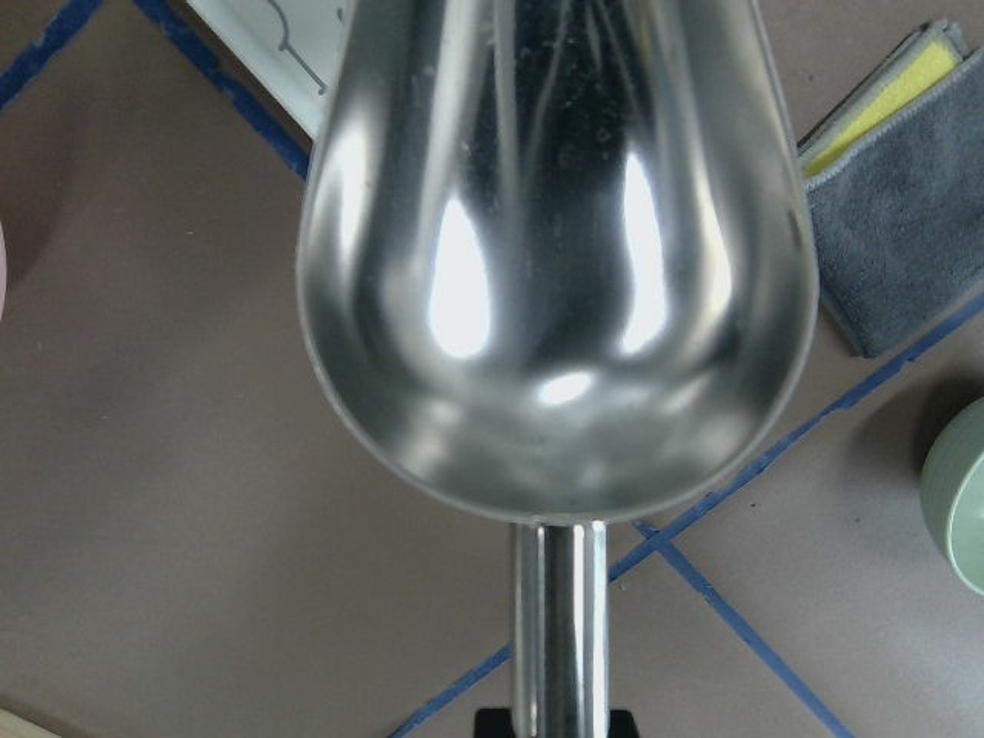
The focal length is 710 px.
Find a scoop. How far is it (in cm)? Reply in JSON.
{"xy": [558, 265], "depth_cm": 10.6}
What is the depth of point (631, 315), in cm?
10.9
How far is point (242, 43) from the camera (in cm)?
29.4
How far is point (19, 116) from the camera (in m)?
0.301
